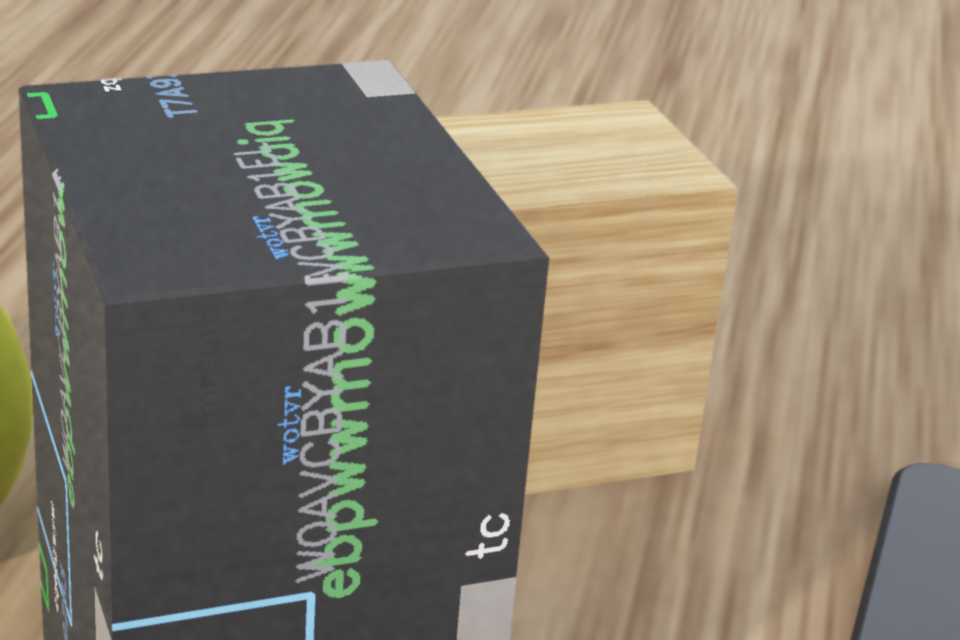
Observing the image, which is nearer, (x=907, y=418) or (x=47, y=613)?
(x=47, y=613)

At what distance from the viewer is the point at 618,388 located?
0.458 m

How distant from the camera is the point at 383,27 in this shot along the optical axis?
2.361 ft

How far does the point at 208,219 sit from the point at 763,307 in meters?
0.288

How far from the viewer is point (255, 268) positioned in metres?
0.281

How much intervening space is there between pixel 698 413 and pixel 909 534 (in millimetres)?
58

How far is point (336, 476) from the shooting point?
0.981 feet

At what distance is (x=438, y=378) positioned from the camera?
0.297 meters

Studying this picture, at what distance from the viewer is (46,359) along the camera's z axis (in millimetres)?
337

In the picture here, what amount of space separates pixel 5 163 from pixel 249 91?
283 millimetres

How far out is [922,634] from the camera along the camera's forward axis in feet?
1.365

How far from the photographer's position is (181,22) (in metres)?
0.709

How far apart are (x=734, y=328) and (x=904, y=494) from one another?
0.094 m

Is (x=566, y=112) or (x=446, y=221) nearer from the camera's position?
(x=446, y=221)

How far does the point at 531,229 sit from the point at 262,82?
0.338 ft

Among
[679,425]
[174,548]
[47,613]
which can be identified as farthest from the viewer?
[679,425]

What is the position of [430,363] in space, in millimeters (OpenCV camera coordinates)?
(-7, 7, 295)

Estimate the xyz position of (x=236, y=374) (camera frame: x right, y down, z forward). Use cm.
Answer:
(-3.5, 0.8, 28.4)

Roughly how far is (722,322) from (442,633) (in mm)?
240

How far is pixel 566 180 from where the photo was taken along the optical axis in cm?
43.8

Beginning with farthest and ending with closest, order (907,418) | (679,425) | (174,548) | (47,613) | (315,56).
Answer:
(315,56) → (907,418) → (679,425) → (47,613) → (174,548)

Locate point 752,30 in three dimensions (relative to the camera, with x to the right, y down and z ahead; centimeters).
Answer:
(10.4, -11.0, 74.5)

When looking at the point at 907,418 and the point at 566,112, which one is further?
the point at 907,418
